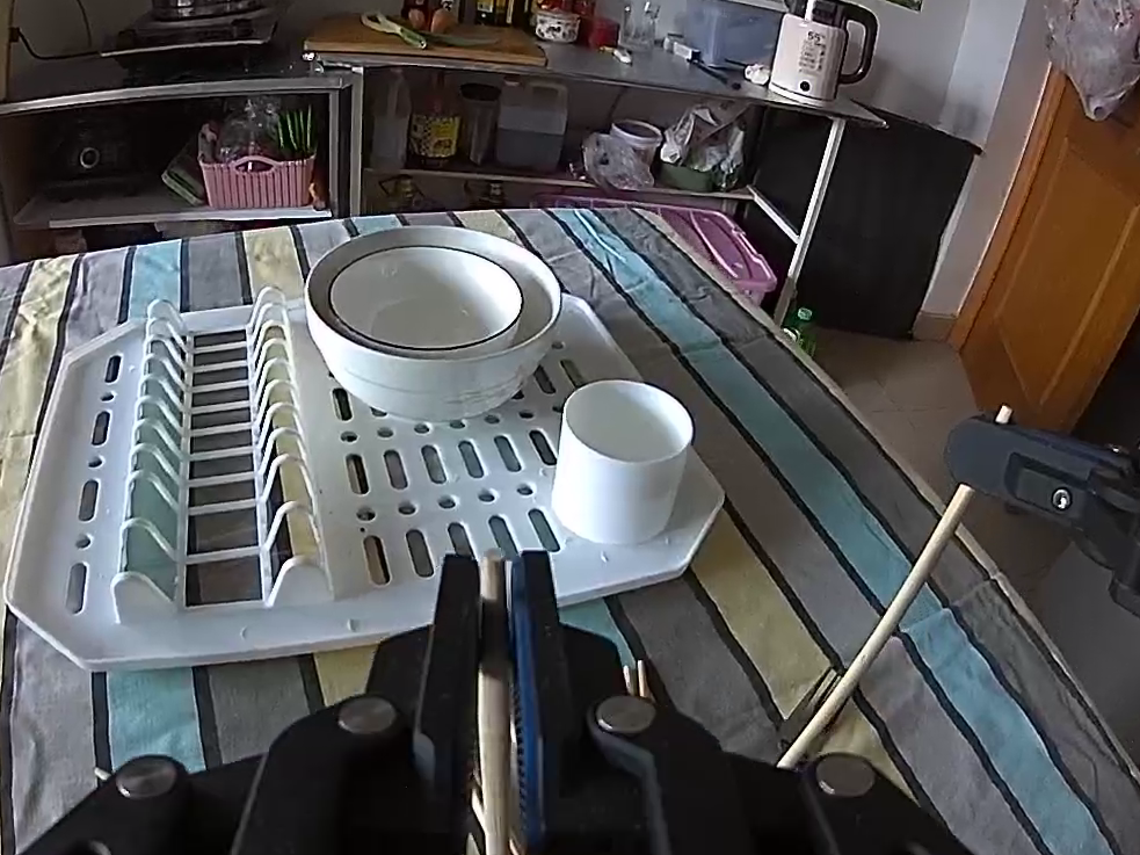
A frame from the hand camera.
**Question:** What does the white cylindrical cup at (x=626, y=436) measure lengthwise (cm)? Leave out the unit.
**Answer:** 8.9

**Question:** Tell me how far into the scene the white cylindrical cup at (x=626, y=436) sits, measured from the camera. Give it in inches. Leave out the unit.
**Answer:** 14.9

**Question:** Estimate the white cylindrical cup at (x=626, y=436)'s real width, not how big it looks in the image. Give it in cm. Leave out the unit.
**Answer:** 6.3

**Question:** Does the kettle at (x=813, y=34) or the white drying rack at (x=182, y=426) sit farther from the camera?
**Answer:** kettle

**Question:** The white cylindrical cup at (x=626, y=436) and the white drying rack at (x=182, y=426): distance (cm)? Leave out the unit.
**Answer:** 26.5

